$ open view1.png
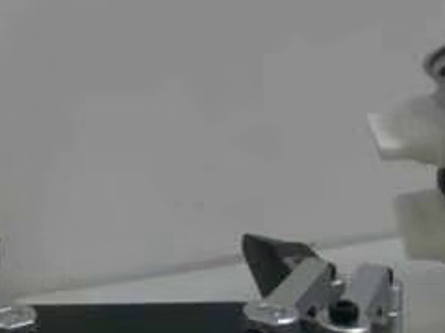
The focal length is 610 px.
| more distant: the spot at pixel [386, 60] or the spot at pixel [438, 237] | The spot at pixel [386, 60] |
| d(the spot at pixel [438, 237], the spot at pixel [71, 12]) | 42.9 cm |
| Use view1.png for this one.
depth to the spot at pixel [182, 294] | 64.2 cm |
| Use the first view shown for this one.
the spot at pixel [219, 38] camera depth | 63.8 cm |
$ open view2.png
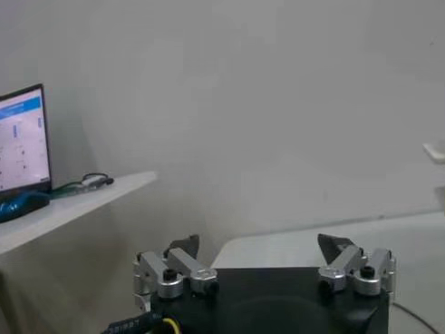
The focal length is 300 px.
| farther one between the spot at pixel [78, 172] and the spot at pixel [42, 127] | The spot at pixel [78, 172] |
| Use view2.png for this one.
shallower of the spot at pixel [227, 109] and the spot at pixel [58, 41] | The spot at pixel [227, 109] |
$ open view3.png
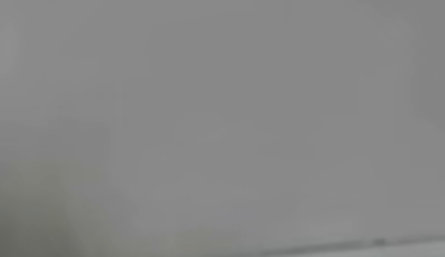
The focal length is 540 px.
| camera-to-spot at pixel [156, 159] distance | 69.4 cm |
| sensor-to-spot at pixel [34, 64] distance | 69.6 cm |
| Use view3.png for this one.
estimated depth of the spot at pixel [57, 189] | 71.9 cm |
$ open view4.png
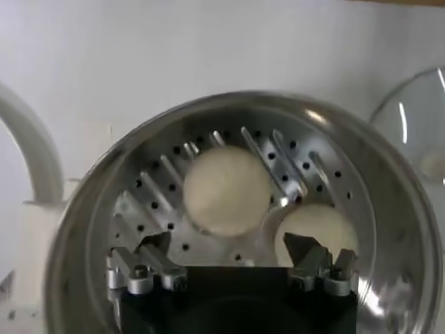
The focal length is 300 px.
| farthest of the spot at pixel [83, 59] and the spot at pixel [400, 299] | The spot at pixel [83, 59] |
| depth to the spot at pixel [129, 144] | 19.9 cm |
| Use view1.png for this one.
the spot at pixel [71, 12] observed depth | 62.7 cm |
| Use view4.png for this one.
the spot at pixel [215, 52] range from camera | 40.1 cm |
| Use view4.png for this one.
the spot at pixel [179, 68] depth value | 39.8 cm |
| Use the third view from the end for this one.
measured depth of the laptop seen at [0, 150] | 74.2 cm |
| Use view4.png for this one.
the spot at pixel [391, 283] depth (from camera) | 28.3 cm |
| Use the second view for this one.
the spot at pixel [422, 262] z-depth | 42.8 cm |
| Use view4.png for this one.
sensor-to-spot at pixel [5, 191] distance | 38.1 cm |
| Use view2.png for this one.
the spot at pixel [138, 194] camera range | 78.9 cm |
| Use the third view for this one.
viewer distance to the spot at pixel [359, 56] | 64.4 cm |
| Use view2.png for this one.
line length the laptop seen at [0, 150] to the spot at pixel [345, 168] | 79.8 cm |
